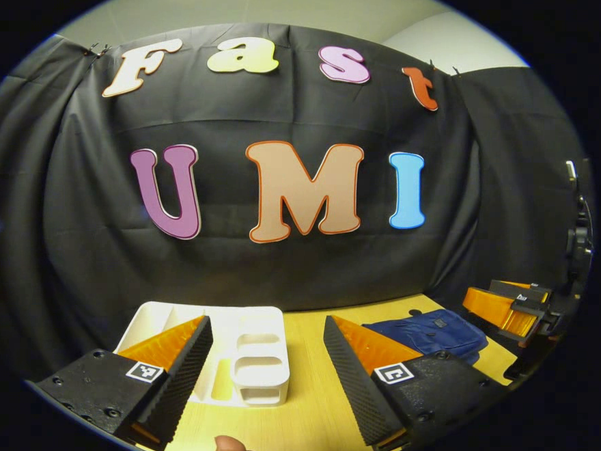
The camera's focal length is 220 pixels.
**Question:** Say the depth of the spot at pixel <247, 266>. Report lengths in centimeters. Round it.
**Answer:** That's 34 cm.

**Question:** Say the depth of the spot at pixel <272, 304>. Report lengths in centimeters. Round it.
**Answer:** That's 35 cm.

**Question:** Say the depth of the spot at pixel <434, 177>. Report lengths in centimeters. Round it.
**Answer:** That's 32 cm.

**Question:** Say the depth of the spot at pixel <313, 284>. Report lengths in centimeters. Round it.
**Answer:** That's 34 cm.

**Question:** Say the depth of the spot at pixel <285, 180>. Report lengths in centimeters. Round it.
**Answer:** That's 30 cm.

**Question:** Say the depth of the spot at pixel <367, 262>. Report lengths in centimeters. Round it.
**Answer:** That's 33 cm.

